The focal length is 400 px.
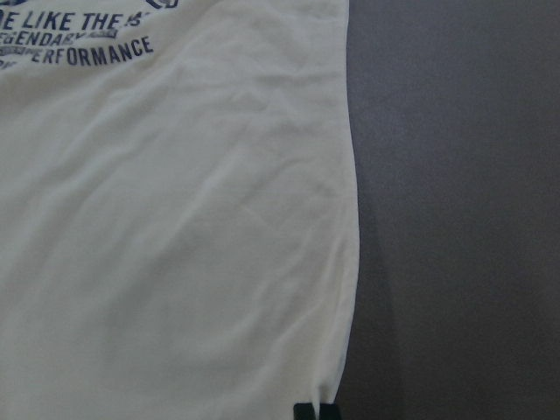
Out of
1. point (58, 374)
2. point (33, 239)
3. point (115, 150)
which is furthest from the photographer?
point (115, 150)

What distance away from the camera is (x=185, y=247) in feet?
0.655

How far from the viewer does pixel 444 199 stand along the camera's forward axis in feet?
0.682

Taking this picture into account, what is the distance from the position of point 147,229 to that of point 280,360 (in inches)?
3.61

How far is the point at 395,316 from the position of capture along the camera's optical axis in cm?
18.3

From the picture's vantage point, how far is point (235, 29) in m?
0.265

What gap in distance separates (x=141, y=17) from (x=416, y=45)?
0.180 meters

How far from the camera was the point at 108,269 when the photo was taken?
0.195m

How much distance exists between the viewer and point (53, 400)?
171mm

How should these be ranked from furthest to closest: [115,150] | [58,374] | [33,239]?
[115,150]
[33,239]
[58,374]

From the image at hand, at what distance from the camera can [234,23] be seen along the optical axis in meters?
0.267

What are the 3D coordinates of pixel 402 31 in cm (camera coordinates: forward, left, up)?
(26.0, -7.8, 11.4)

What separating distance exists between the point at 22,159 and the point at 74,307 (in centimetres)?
9.4

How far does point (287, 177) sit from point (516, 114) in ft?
0.448

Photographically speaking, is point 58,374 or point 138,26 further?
point 138,26

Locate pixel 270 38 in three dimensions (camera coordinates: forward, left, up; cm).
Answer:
(26.0, 0.7, 11.0)

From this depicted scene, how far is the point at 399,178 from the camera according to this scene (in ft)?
0.701

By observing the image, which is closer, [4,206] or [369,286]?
[369,286]

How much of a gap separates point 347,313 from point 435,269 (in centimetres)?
4.8

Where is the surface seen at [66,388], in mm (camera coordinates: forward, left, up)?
(173, 92, -77)

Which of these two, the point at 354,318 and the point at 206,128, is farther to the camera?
the point at 206,128

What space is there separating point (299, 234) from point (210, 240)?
44 mm

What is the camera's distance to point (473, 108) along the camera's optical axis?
0.232 m
